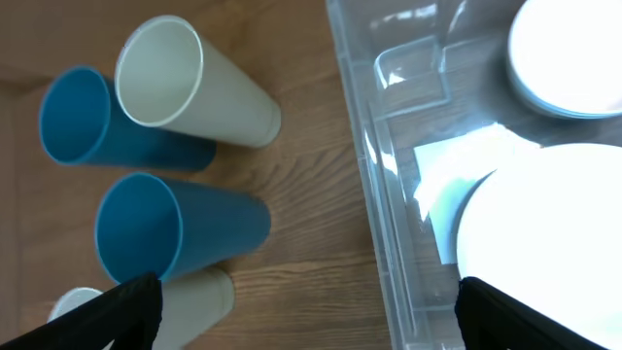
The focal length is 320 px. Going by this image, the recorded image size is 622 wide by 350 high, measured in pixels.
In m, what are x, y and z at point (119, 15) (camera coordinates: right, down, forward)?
(-0.298, -0.249, 0.482)

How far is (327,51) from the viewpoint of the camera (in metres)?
0.39

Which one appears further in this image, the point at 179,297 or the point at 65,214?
the point at 65,214

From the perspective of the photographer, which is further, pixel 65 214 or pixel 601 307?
pixel 65 214

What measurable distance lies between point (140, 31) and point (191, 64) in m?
0.06

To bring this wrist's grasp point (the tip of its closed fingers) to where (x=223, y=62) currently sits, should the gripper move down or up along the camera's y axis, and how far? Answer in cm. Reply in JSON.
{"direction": "up", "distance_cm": 12.9}

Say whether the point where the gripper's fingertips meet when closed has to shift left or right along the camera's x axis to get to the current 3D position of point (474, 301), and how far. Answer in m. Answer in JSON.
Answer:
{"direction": "right", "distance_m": 0.046}

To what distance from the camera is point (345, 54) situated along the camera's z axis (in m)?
0.24

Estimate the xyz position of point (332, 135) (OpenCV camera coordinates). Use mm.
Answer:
(25, -48, 376)

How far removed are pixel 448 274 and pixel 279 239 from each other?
0.628 ft

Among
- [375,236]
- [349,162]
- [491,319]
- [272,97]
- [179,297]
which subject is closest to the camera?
[491,319]

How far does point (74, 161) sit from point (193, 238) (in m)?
0.14

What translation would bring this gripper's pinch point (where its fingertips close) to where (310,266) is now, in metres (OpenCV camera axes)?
(-0.001, 0.072, 0.274)

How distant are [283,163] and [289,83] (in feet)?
0.34

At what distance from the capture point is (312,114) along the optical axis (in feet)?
1.27

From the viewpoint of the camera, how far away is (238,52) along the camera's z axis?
432 mm

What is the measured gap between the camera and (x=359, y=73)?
0.818 feet

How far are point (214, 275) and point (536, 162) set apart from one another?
0.36m

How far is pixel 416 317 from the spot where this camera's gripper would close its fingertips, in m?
0.20

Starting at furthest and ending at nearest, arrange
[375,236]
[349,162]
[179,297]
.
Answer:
[349,162], [179,297], [375,236]

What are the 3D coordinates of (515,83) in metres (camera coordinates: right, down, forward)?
(0.174, -0.080, 0.268)

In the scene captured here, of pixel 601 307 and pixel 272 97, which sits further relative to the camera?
pixel 272 97

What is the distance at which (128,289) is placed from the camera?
79 millimetres

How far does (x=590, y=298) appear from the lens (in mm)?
266

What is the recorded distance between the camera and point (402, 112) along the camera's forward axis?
347mm

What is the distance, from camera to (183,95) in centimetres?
32.9

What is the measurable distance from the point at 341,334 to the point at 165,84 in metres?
0.32
